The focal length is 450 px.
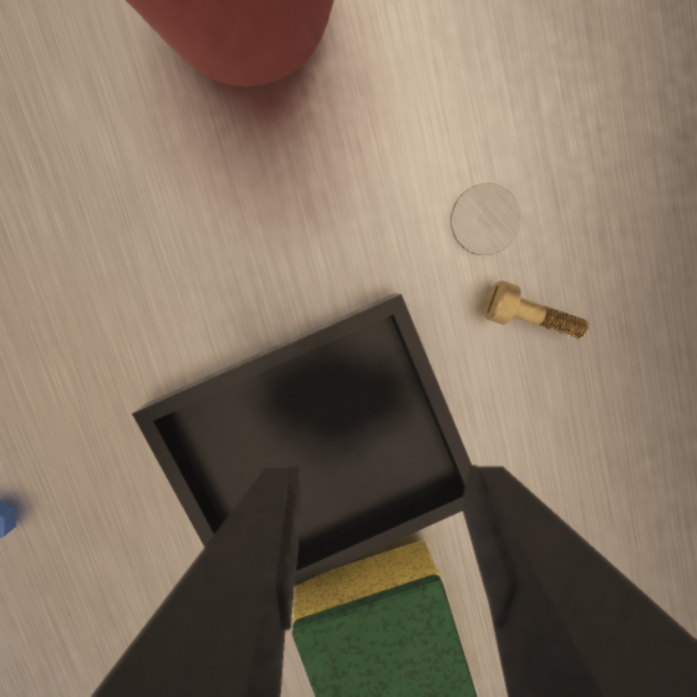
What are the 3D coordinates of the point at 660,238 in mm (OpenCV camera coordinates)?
(121, -43, 176)

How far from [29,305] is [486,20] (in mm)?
191

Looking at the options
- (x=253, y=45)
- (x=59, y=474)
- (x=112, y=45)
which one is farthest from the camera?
(x=59, y=474)

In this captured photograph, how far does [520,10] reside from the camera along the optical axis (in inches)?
6.29

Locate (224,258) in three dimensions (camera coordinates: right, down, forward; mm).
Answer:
(-45, -33, 165)

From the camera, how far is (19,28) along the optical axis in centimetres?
14.9

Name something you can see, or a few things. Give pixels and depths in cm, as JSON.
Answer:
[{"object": "bolt", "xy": [512, 304], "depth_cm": 16.0}, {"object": "sponge", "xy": [381, 630], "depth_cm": 16.0}, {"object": "coin", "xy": [486, 219], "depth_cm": 16.8}, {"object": "tray", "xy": [324, 430], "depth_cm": 17.4}]

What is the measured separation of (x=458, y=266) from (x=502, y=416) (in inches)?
2.45

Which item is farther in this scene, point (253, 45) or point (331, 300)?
point (331, 300)

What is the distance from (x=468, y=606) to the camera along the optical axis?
194 mm

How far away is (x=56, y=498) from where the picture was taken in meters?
0.17

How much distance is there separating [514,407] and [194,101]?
0.537 ft

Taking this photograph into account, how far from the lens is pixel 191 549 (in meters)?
0.18

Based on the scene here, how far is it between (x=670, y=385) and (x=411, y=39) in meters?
0.17

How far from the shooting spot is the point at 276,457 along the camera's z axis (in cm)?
17.4

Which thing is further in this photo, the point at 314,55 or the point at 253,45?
the point at 314,55

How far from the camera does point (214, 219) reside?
163 mm

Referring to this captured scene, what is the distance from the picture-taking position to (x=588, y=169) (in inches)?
6.68
